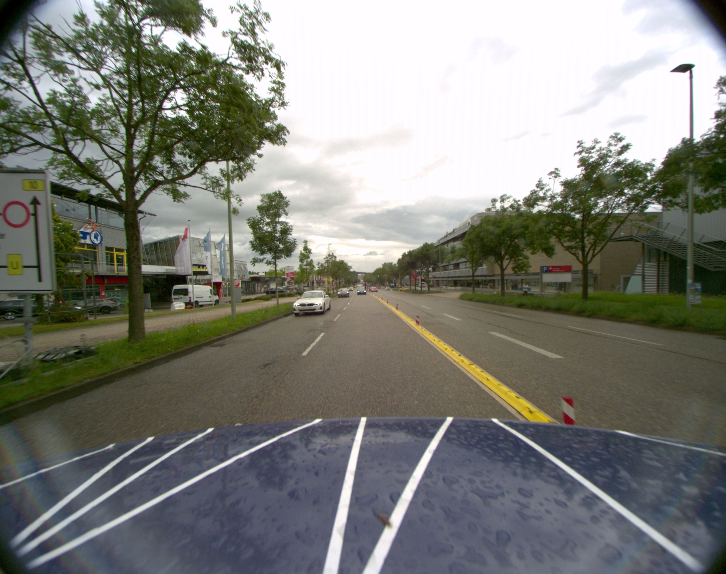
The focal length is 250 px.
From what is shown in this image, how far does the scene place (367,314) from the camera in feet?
47.3

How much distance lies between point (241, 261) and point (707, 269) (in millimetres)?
69614

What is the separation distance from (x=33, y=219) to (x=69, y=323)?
33.4 ft

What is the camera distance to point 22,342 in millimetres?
7971

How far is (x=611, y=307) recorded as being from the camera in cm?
1192

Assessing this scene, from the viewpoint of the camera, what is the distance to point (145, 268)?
29.8 meters

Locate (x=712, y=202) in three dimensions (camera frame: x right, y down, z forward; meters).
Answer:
(11.87, -2.99, 8.70)

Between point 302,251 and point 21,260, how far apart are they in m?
21.7

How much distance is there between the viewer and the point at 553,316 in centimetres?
1298

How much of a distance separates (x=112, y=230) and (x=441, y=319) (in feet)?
119

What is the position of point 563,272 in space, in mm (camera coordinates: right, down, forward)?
(20253, -1717, 25862)

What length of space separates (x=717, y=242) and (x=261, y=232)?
31791mm

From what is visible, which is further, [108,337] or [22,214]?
[108,337]

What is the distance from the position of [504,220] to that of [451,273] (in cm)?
5804

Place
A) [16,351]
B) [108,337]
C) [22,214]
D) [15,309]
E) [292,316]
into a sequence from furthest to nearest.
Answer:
[15,309], [292,316], [108,337], [16,351], [22,214]

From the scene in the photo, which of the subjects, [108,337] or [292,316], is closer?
[108,337]

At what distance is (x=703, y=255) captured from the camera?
18030 millimetres

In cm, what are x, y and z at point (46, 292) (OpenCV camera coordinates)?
(-530, 4, 425)

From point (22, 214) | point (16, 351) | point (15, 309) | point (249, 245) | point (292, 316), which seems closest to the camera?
point (22, 214)

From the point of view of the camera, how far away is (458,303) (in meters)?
22.0

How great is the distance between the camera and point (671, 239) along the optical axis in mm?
18780

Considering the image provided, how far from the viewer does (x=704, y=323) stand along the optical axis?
8133 mm
